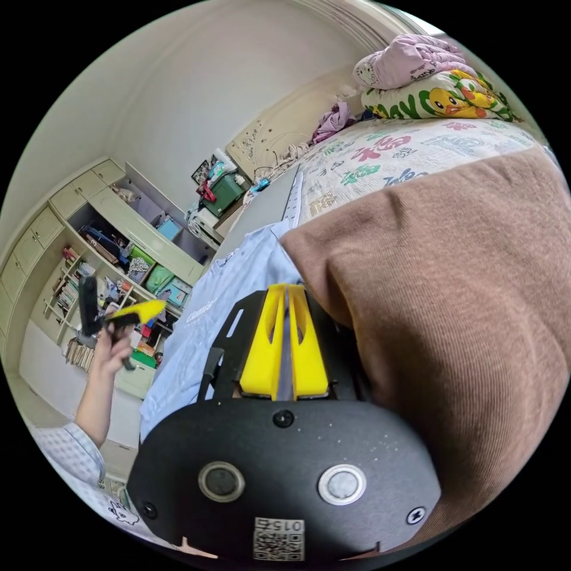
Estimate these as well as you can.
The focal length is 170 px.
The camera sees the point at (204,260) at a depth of 4.2 m.
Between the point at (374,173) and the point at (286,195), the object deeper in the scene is the point at (286,195).
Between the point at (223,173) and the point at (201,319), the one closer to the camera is the point at (201,319).
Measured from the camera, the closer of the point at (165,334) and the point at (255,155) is the point at (255,155).
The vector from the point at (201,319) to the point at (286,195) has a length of 0.8 m.
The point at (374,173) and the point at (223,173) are 2.8 m apart.
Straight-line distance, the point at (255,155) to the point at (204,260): 2.9 m.
